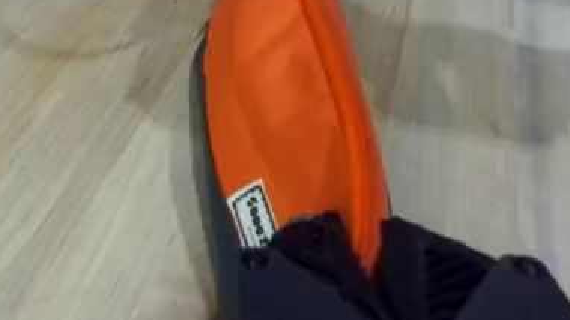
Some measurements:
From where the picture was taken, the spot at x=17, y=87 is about 288 mm away.
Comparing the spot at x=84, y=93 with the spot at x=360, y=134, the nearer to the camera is the spot at x=360, y=134.
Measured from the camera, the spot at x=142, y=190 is 273 mm away.
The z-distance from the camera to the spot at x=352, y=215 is 203 mm.
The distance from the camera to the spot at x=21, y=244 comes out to 235 mm.
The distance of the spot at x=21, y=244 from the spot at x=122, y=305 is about 54 mm.
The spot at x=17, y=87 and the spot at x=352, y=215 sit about 200 mm from each other.
